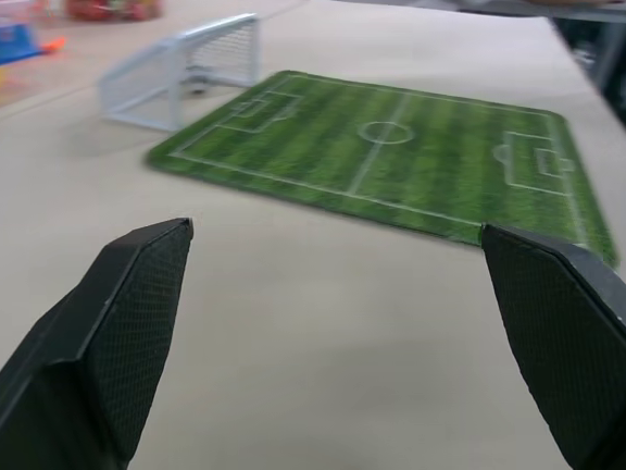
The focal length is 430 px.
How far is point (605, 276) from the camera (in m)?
0.068
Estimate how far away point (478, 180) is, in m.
0.226
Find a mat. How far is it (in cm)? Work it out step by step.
Location: (395, 149)
Opposite edges: (191, 125), (594, 191)
Apparent size = √((594 - 191)² + (191 - 125)²) = 408 px
Physical size ≈ 23.4 cm
Depth = focal length · physical size / apparent size = 430 · 23.4 / 408 = 24.7 cm
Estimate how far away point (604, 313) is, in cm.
6.2
